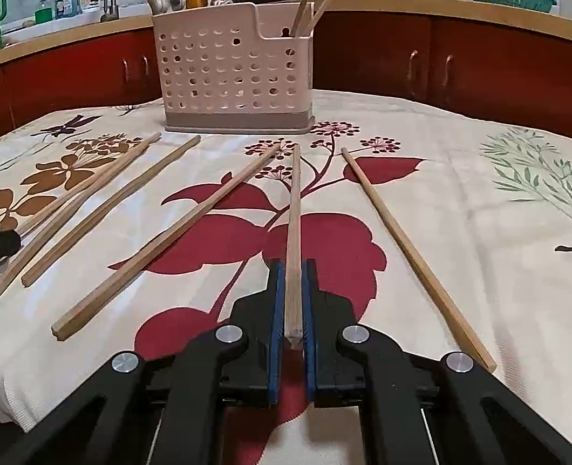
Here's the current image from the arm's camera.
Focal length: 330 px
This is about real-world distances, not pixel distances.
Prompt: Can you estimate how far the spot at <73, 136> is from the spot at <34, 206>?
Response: 8.4 in

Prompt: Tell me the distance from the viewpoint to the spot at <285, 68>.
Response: 12.5 in

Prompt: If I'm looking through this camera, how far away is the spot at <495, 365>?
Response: 4.6 in

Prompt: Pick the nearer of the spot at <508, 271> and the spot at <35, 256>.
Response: the spot at <508, 271>

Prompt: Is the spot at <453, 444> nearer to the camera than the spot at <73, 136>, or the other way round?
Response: the spot at <453, 444>

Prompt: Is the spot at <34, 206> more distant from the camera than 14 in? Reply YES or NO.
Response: NO

